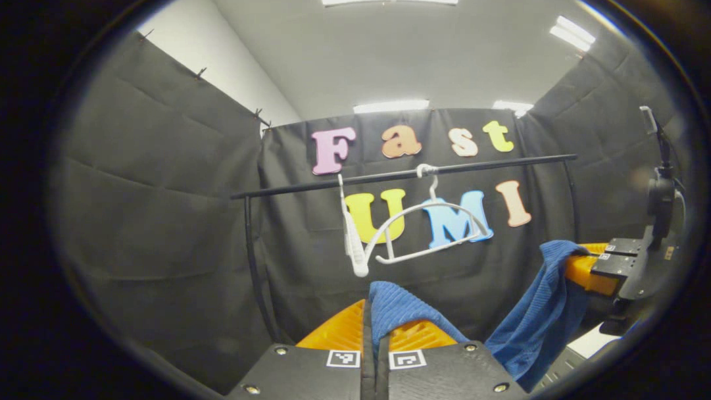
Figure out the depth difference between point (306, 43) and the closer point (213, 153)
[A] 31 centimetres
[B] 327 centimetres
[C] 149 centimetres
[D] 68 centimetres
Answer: D
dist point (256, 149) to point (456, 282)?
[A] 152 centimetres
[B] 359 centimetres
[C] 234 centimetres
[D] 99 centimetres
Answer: A
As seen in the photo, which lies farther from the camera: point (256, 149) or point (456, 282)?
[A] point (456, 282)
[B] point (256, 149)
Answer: B
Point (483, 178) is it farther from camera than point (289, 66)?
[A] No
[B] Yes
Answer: A
